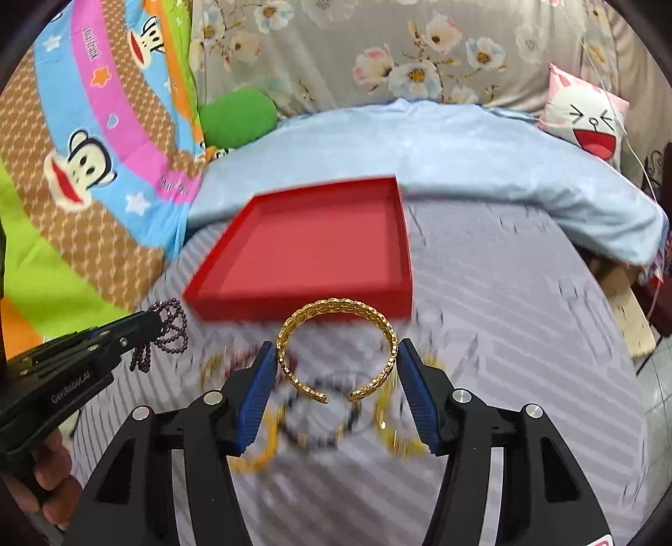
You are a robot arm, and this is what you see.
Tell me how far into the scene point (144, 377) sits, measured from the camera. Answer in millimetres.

About 235 millimetres.

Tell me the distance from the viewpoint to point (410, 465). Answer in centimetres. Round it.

Point (410, 465) sits about 14 centimetres away.

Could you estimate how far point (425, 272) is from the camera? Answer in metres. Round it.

The camera is 0.27 metres from point (425, 272).

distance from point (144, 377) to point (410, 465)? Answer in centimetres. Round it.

I get 30 centimetres.

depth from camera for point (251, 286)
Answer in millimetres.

Depth: 313 millimetres.

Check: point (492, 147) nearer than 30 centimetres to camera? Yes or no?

no

